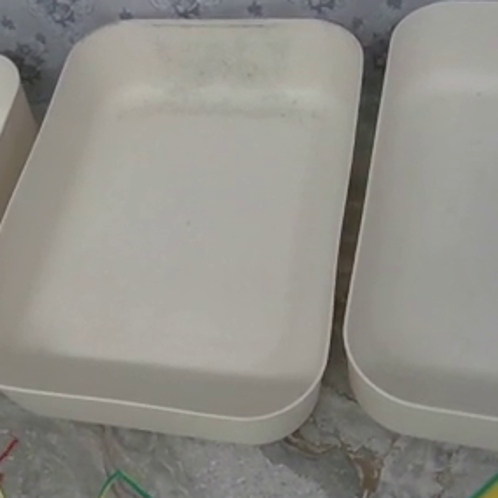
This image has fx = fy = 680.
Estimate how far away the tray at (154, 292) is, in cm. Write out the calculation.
Actual span ≈ 26.0 cm
Edge pixels: (12, 199), (338, 239)
Span in pixels = sqrt((338 - 12)^2 + (239 - 199)^2) = 328 px
Distance from the camera = focal length * actual span / span in pixels = 680 * 26.0 / 328 = 53.9 cm
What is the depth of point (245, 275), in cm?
54.8
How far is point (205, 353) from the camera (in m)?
0.521
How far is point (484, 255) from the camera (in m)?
0.522
